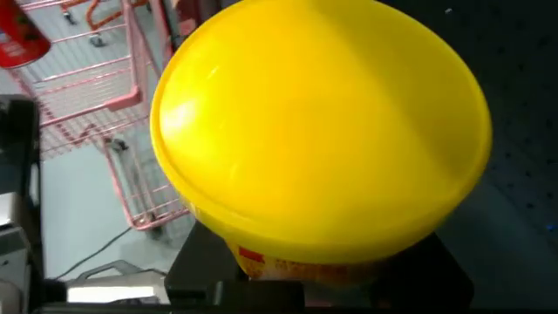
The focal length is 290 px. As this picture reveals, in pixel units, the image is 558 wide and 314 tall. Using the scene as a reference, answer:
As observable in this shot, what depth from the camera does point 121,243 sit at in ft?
3.861

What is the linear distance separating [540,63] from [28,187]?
643 mm

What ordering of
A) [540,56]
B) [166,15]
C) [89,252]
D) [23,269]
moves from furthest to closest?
[89,252]
[166,15]
[23,269]
[540,56]

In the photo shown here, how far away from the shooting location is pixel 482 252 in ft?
0.895

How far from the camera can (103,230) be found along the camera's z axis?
121.2 cm

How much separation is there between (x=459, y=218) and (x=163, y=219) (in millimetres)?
1147

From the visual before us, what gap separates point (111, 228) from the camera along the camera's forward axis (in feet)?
3.976

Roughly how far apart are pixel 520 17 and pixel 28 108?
70.1 cm

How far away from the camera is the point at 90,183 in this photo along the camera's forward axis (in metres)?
1.337

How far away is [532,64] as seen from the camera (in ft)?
0.802

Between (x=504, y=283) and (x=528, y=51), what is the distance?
0.205m

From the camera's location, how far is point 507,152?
28.8 centimetres

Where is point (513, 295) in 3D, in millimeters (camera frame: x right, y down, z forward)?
(208, 121, 252)

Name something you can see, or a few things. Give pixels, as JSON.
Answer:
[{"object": "yellow lid", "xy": [322, 139]}, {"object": "pink cart", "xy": [96, 78]}]

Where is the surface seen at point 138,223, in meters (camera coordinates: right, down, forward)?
(-0.597, 0.281, 1.212)

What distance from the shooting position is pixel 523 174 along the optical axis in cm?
28.0

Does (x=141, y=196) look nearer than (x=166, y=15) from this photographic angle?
No
